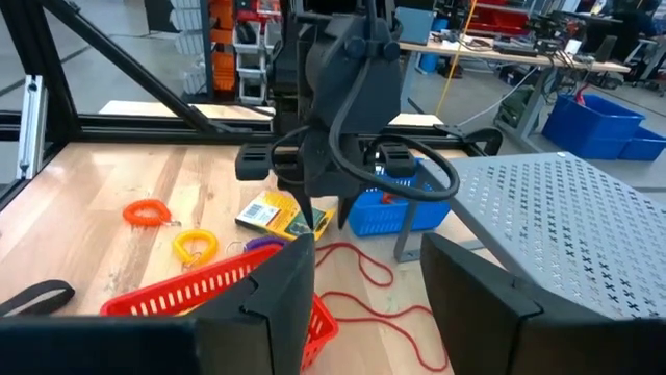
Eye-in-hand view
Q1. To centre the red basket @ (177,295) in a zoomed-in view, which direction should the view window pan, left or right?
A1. left

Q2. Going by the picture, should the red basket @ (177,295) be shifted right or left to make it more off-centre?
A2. left

